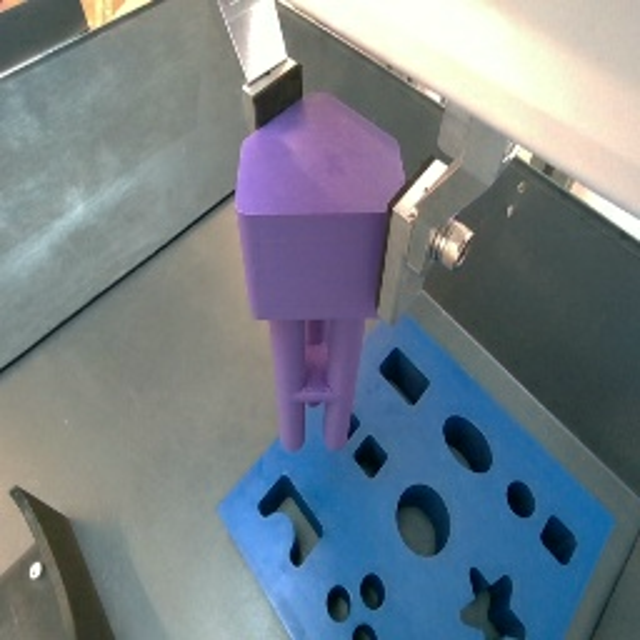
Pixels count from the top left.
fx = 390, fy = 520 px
The spot at pixel (151, 288) and the spot at pixel (358, 443): which one is nearer to the camera? Tell me briefly.
Answer: Closer: the spot at pixel (358, 443)
What depth would a depth sensor at the camera report for the spot at pixel (508, 231)? Tell me briefly.
Answer: Estimated at 364 mm.
Relative to the camera, is the spot at pixel (113, 88) nearer than the spot at pixel (486, 528)? Write 1 for yes and 0 for no.
Answer: 0
The spot at pixel (201, 391) vs the spot at pixel (328, 526), which is nearer the lens? Tell me briefly.
Answer: The spot at pixel (328, 526) is nearer.
In the actual world, the spot at pixel (358, 443) is how far from the spot at pixel (113, 88)? Tell me briefly.
Answer: The distance is about 467 mm.
